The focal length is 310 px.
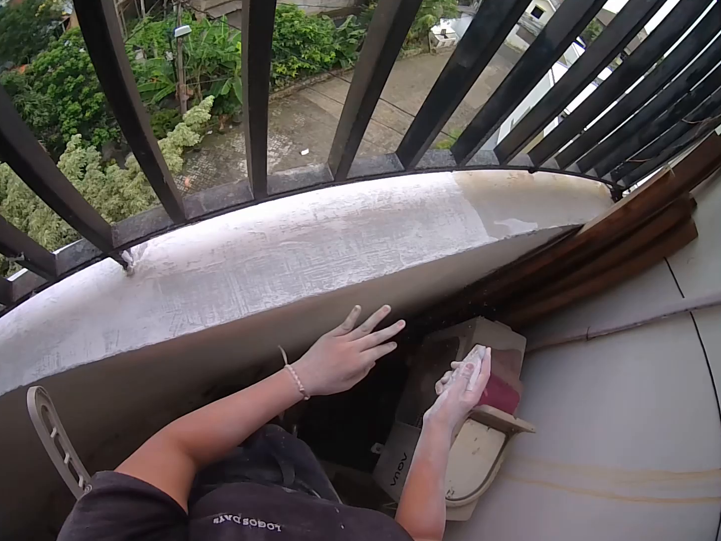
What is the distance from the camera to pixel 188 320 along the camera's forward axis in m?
0.367

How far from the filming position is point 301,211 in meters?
0.469

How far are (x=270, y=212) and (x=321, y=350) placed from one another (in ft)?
0.738

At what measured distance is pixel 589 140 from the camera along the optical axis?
50.2cm

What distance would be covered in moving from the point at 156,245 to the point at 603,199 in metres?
1.218

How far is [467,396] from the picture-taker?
0.460 meters

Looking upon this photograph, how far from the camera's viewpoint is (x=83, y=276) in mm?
345

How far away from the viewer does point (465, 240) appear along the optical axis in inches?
20.78

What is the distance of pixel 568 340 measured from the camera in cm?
89.2

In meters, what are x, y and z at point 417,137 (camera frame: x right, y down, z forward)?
(0.082, -0.187, 0.397)

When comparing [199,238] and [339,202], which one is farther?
[339,202]

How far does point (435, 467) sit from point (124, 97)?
23.10 inches

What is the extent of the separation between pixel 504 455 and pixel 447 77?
41.16 inches

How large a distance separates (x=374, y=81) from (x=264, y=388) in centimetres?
38.8

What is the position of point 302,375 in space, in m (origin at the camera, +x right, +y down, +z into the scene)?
(-0.080, 0.147, 0.404)

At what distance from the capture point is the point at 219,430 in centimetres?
31.7

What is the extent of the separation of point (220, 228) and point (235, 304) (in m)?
0.122

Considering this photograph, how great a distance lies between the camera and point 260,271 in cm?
41.9

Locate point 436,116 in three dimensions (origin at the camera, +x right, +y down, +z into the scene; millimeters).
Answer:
(100, -196, 349)
